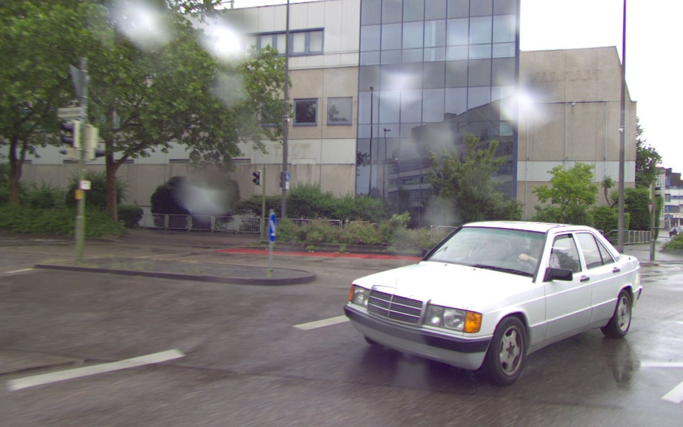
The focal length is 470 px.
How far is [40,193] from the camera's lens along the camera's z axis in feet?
99.8

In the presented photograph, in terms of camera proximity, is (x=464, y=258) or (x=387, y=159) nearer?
(x=464, y=258)

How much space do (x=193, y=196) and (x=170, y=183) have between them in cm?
213

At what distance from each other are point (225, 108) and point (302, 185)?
1276cm

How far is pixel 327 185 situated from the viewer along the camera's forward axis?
31.1 m

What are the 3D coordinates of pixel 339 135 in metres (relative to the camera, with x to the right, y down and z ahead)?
(-0.16, -4.95, 30.96)

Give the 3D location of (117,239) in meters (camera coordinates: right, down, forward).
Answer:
(-9.58, 1.08, 19.78)

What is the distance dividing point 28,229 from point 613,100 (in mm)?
41297

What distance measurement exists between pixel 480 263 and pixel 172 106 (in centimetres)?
1580

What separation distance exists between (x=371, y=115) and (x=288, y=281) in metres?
23.0

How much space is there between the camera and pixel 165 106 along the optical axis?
1807cm

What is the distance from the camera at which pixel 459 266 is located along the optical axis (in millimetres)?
4948

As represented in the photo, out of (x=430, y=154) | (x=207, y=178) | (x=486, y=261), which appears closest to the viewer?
(x=486, y=261)

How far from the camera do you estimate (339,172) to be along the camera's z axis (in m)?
30.9

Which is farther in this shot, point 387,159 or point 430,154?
point 387,159

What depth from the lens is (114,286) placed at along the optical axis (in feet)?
26.7

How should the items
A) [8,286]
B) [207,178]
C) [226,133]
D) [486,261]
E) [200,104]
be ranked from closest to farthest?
1. [486,261]
2. [8,286]
3. [200,104]
4. [226,133]
5. [207,178]

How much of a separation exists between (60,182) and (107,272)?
32010 mm

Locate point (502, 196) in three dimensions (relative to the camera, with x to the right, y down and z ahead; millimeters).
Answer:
(7844, -812, 22963)

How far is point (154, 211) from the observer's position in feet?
90.1

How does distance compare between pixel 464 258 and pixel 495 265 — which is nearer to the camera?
pixel 495 265

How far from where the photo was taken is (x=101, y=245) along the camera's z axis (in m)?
16.8

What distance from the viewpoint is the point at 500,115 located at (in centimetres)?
2862
